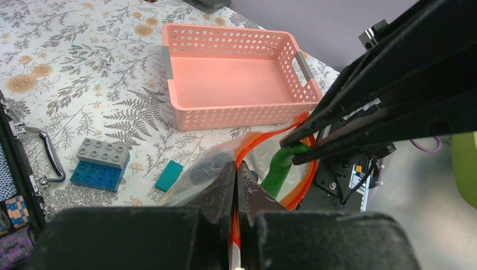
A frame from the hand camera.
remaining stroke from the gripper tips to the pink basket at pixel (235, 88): 35.2cm
